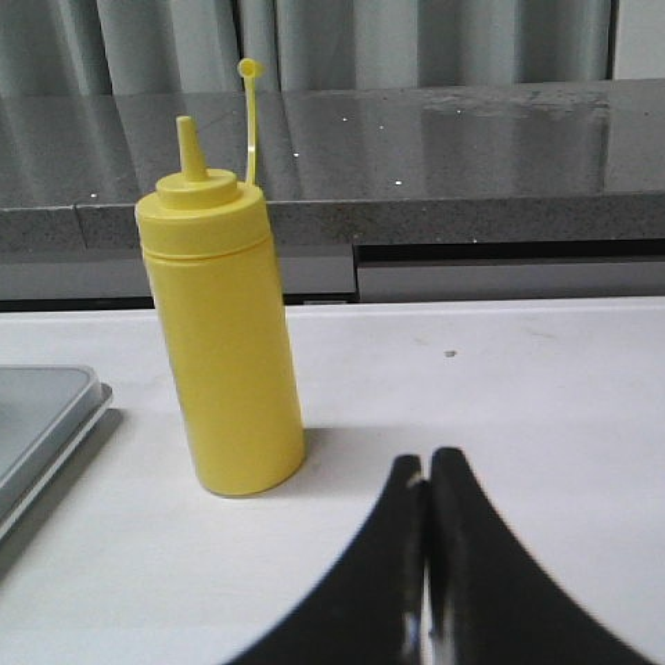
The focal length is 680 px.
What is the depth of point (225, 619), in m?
0.311
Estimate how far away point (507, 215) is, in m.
0.555
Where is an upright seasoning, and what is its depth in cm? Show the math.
Position in the image: (225, 333)
Opposite edges: (152, 289), (278, 274)
Apparent size = √((278 − 152)² + (289 − 274)²) = 127 px
Real size ≈ 6.0 cm
Depth = focal length × real size ÷ apparent size = 680 × 6.0 ÷ 127 = 32.1 cm
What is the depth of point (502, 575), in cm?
7.6
